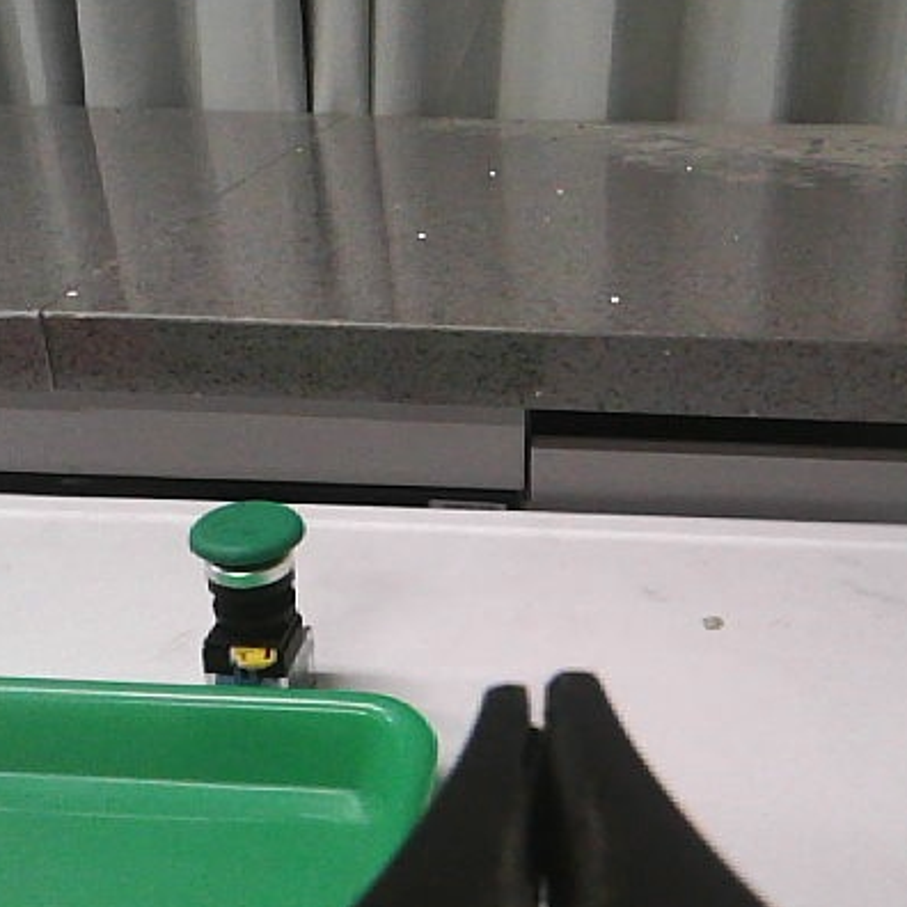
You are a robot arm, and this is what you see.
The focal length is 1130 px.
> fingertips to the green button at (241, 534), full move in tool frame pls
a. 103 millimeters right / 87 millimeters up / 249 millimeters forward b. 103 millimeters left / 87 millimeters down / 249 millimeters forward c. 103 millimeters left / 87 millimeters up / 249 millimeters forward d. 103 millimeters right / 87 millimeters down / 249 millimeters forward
b.
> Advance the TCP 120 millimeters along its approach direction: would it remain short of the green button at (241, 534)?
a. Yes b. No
a.
